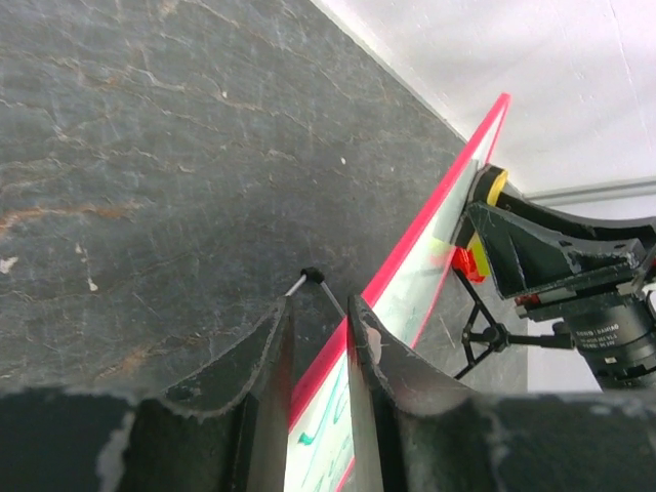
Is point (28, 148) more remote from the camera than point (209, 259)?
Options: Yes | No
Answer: No
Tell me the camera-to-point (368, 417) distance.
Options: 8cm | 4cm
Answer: 8cm
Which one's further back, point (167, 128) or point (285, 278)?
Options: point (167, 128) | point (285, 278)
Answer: point (285, 278)
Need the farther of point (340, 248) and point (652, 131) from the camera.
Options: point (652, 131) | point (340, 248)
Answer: point (652, 131)
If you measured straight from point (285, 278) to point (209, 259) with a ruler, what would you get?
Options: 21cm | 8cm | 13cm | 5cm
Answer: 8cm
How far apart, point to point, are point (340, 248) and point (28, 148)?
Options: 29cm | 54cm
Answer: 29cm
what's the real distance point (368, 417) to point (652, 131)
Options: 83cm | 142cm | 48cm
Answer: 83cm
